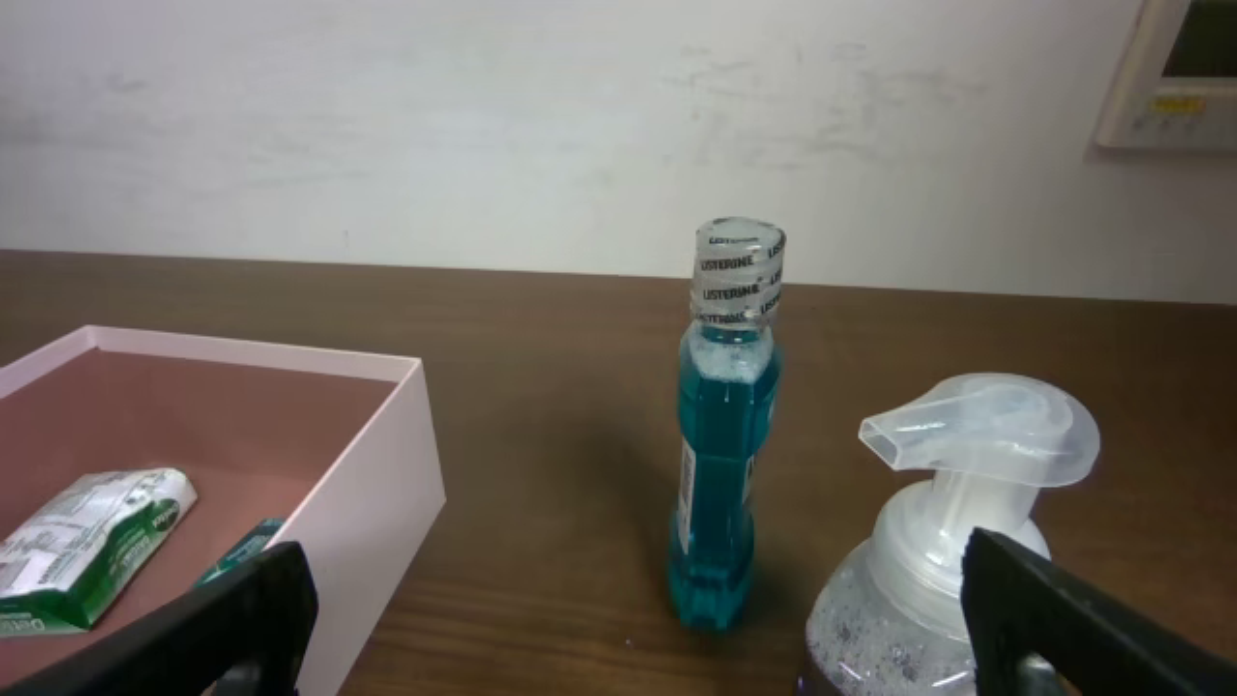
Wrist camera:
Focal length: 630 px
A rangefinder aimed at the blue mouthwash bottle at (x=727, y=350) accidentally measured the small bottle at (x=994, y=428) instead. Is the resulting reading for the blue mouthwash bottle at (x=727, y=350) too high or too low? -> too low
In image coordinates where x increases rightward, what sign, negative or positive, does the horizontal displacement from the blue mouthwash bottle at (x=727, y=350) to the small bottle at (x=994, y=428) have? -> positive
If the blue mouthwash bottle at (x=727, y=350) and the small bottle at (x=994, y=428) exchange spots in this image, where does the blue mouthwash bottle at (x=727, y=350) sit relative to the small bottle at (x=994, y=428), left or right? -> right
